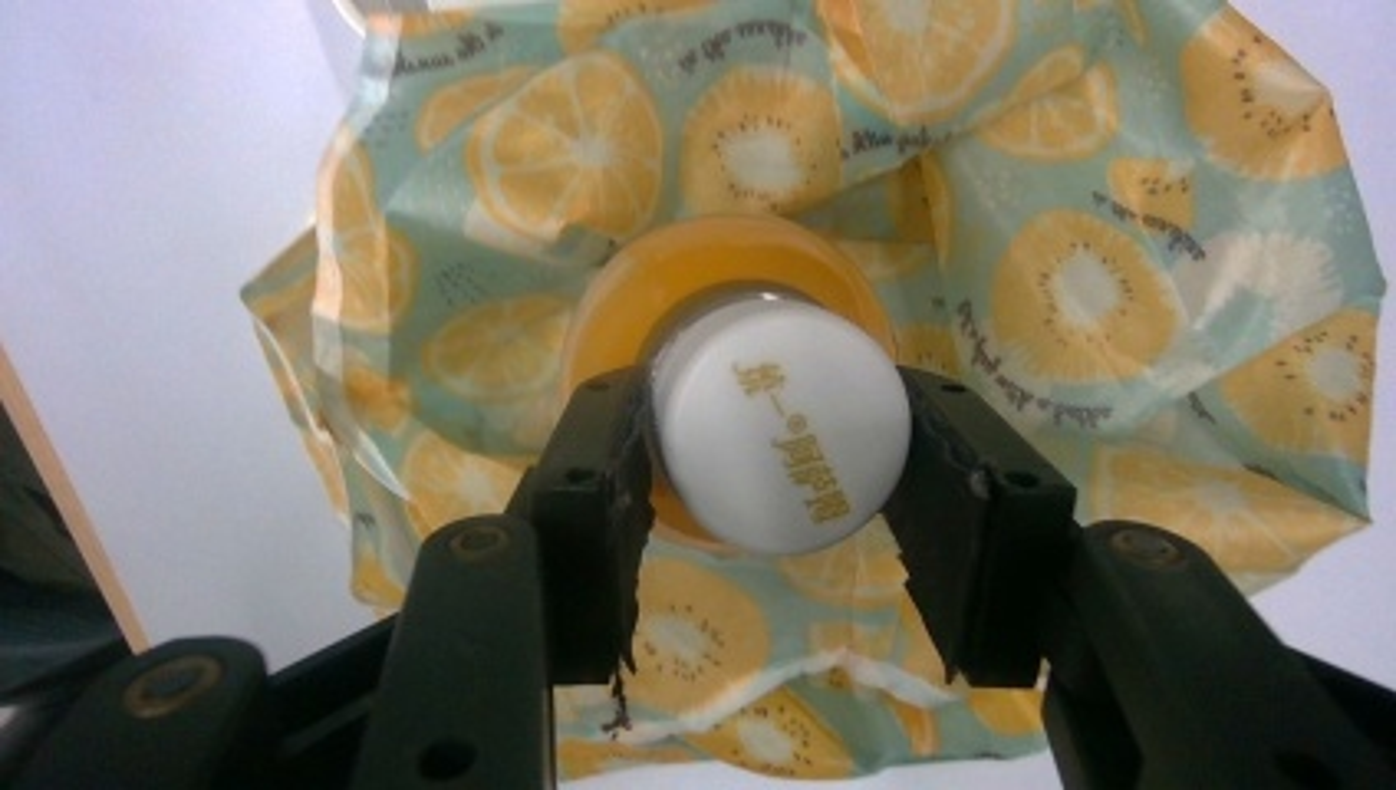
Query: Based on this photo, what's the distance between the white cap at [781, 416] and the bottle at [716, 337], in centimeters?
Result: 1.3 cm
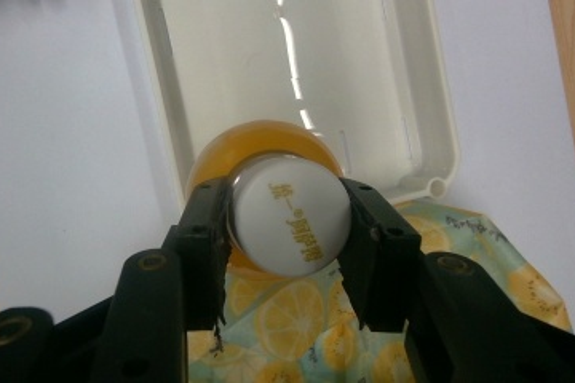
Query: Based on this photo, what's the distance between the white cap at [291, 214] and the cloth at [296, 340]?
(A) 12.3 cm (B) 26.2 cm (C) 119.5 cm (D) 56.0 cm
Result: (A) 12.3 cm
